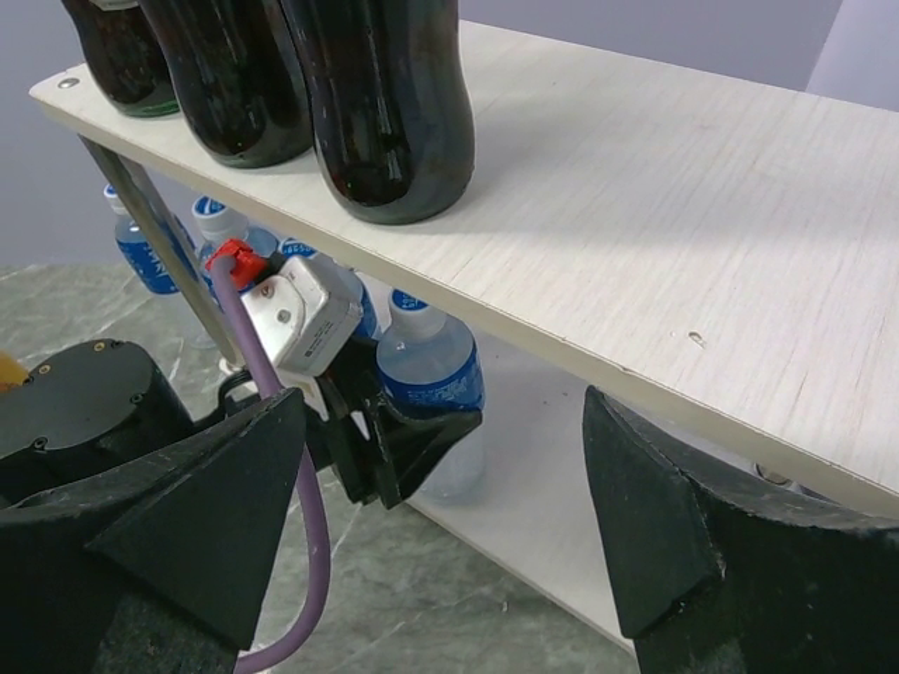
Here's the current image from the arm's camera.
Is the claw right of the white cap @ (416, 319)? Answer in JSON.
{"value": true}

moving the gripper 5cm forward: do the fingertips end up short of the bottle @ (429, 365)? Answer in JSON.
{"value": true}

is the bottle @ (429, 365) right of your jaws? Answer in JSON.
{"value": false}

